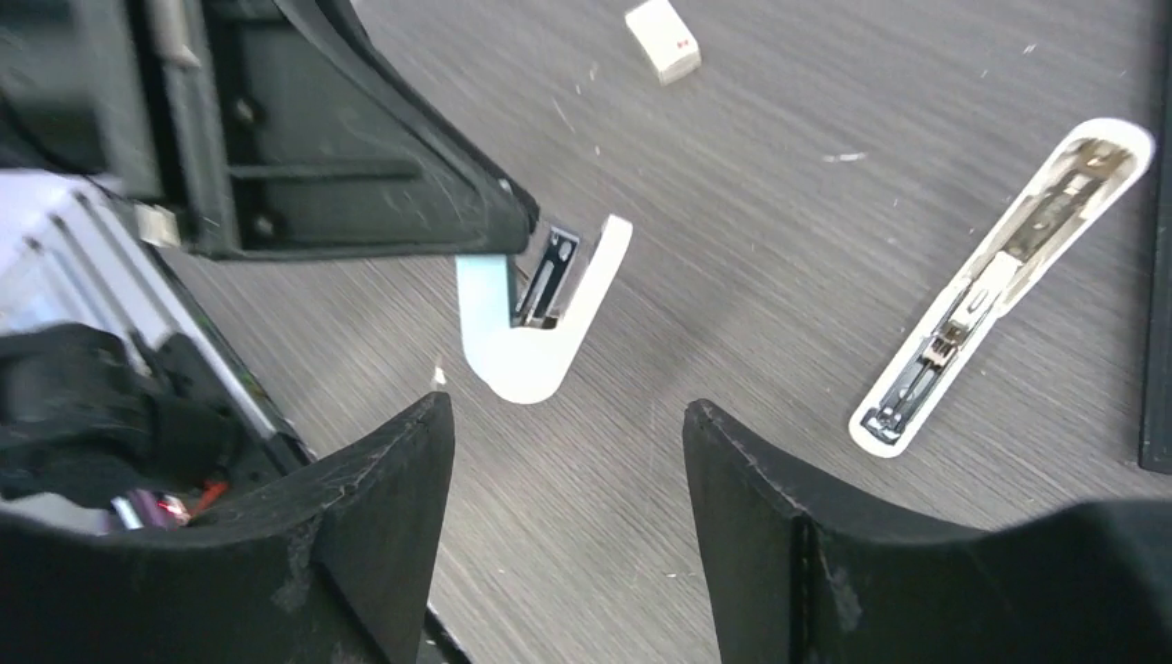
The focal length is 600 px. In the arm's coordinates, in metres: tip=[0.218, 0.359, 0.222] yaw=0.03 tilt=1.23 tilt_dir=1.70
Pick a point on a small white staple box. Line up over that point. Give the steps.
Small white staple box: pixel (682, 61)
Spot straight below the gripper: (667, 489)
Gap right in the image ≈ 0.027 m
Gap up in the image ≈ 0.278 m
Image right, in the arm's axes = (cos(yaw), sin(yaw)) = (cos(0.03), sin(0.03)) = (1.000, 0.030)
Image up, in the arm's axes = (-sin(yaw), cos(yaw)) = (-0.030, 1.000)
Move = gap right × image right + gap up × image up = 0.027 × (1.000, 0.030) + 0.278 × (-0.030, 1.000) = (0.019, 0.279) m
New position = tip + move = (0.218, 0.359) + (0.019, 0.279) = (0.237, 0.638) m
Distance to move = √(0.019² + 0.279²) = 0.280 m
Already lined up (within 0.02 m)? 0.280 ≥ 0.02, so no
